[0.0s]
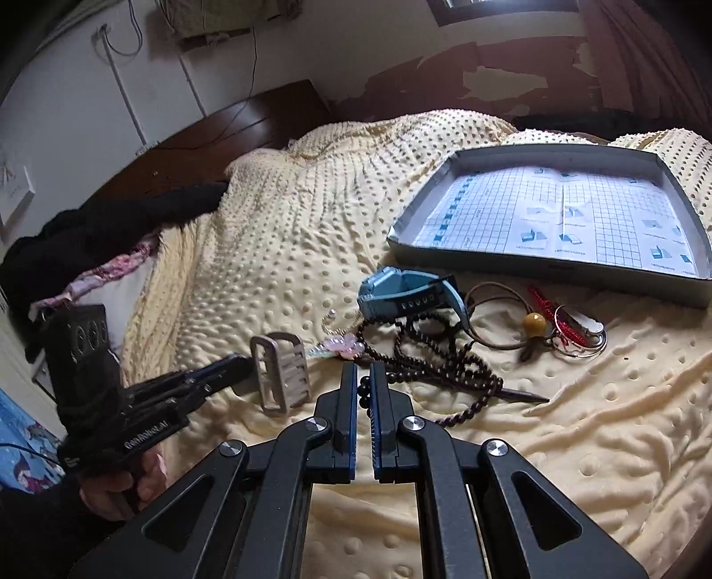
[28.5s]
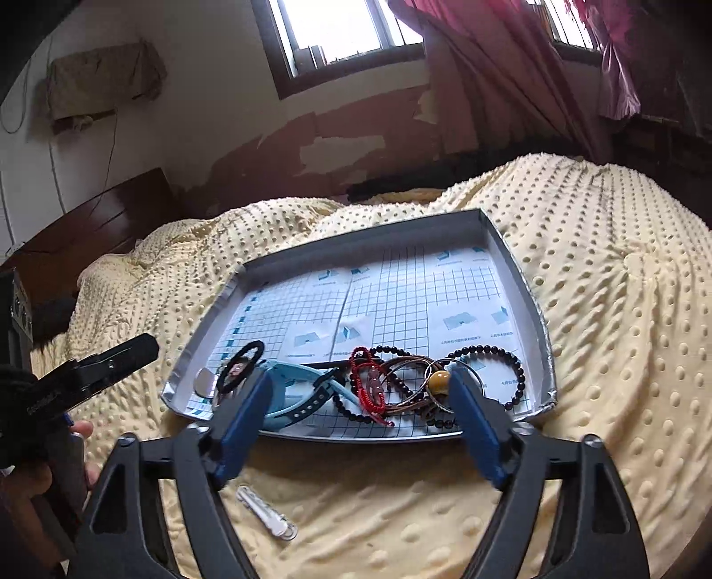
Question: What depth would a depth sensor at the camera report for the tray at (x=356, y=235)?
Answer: The camera is 33.9 centimetres from the tray at (x=356, y=235).

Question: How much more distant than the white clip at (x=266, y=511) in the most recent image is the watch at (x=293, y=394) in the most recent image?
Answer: Estimated 8.9 centimetres.

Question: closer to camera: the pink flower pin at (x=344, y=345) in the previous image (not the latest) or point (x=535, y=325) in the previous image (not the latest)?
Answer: Pretty sure it's point (x=535, y=325) in the previous image (not the latest).

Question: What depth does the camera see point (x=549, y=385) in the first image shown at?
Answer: 13.0 centimetres or so.

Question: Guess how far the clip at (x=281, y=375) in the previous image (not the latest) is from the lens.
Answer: That's 17.5 centimetres.

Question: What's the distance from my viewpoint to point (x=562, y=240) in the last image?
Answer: It's about 22.4 centimetres away.

